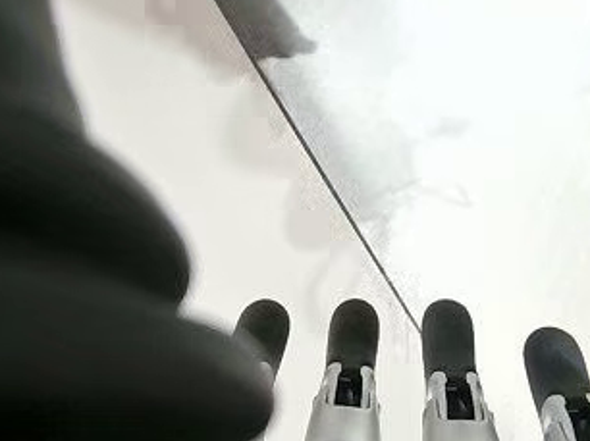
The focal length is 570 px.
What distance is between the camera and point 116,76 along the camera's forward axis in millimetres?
308

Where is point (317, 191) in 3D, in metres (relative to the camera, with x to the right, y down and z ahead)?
(0.020, -0.025, 0.519)

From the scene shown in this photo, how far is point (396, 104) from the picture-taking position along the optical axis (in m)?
0.55

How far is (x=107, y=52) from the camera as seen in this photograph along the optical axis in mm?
311

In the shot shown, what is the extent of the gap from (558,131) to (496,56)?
0.302ft

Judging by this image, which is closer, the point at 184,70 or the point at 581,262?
the point at 184,70

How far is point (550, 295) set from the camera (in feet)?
1.93

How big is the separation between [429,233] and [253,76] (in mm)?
230

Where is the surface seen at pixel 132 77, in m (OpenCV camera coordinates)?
(-0.084, -0.073, 0.322)

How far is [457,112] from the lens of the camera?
545mm

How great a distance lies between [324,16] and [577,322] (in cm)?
40.6

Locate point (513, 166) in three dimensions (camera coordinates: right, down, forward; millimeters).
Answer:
(212, -52, 554)

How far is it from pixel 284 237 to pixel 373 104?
8.16 inches

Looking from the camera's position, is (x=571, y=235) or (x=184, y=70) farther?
(x=571, y=235)

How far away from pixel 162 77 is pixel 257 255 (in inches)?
4.48

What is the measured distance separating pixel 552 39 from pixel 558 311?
27.2cm

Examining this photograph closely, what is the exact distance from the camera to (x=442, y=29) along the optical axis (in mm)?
525

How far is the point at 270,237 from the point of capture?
38.2 centimetres

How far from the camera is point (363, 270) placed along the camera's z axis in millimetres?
531

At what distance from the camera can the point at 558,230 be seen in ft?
1.86
